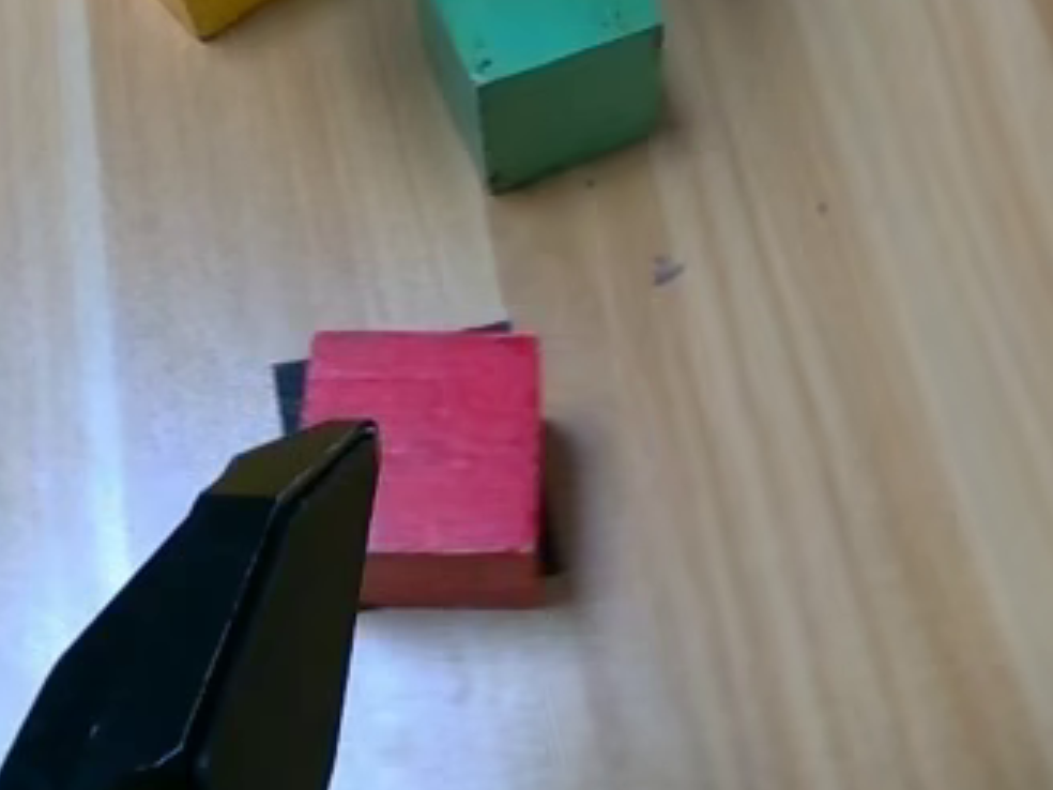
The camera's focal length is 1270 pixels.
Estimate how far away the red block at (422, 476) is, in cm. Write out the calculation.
True size ~ 5.0 cm
Edges: (422, 335), (422, 605)
Apparent size = 605 - 335 = 270 px
Distance from the camera = focal length * true size / apparent size = 1270 * 5.0 / 270 = 23.5 cm
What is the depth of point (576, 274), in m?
0.274
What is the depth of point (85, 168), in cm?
27.5
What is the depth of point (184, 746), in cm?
7.9
